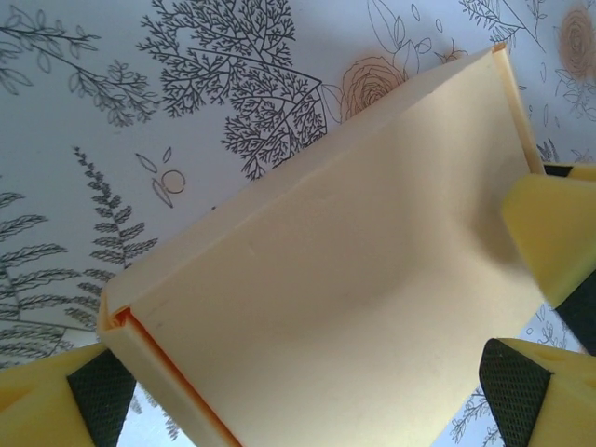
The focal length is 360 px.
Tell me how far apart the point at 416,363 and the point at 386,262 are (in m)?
0.038

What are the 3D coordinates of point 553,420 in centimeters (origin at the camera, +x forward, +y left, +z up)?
(6.8, -4.8, -3.7)

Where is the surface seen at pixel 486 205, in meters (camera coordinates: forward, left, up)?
(0.128, -0.066, 0.007)

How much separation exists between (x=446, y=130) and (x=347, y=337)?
0.072 metres

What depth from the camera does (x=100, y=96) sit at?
0.104 m

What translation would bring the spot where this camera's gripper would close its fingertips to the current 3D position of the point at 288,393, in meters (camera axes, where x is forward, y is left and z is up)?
(0.002, 0.005, -0.010)

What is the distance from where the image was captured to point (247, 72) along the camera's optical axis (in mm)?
125

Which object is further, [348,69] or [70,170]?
[348,69]

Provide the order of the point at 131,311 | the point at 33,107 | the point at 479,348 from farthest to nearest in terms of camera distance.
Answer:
the point at 479,348 → the point at 33,107 → the point at 131,311

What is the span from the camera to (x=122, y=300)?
8.0 centimetres

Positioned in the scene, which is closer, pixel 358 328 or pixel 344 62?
pixel 358 328

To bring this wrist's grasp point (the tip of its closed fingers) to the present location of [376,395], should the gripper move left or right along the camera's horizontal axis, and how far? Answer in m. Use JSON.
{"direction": "right", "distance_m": 0.021}

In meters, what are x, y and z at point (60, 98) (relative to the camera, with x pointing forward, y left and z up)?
(0.100, 0.067, 0.035)

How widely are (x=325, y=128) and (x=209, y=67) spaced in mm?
48

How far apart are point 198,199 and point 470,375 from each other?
11.5 centimetres

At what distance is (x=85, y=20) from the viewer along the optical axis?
3.99 inches

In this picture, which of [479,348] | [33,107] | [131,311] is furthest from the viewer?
[479,348]

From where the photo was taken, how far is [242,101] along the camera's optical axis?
125mm

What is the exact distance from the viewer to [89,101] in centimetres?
10.3

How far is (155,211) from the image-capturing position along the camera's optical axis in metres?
0.114

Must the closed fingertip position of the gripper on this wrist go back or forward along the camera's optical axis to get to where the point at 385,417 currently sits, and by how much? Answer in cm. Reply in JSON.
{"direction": "forward", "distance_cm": 1.9}

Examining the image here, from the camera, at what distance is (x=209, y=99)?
120 mm

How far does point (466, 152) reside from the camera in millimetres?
121

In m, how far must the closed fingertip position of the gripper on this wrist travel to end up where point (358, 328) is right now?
0.019

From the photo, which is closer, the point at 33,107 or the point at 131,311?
the point at 131,311

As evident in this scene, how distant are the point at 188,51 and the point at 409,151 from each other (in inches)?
3.01

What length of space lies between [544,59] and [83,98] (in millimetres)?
242
